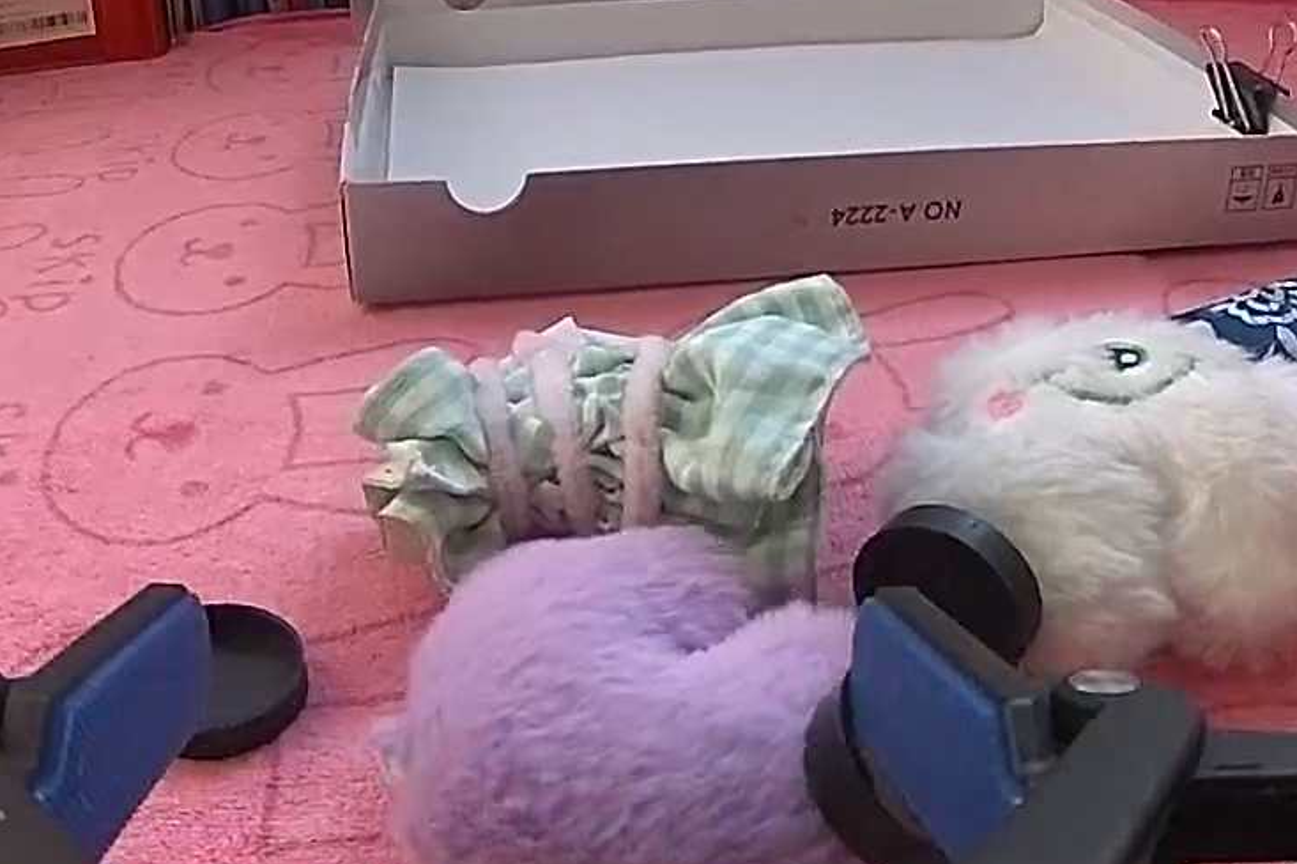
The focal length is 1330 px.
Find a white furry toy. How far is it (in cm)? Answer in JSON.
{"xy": [1138, 466], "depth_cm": 21.0}
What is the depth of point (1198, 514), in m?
0.20
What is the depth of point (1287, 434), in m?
0.20
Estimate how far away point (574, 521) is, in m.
0.23
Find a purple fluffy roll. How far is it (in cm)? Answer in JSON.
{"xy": [625, 749], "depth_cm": 16.2}
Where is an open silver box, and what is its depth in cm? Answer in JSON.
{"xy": [837, 218], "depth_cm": 34.7}
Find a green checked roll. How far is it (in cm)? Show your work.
Pixel: (607, 431)
Endpoints: (373, 512), (823, 436)
Size in pixels = sqrt((823 - 373)**2 + (512 - 436)**2) = 456 px
Real size ~ 7.7 cm
Depth = focal length * real size / size in pixels = 1330 * 7.7 / 456 = 22.5 cm
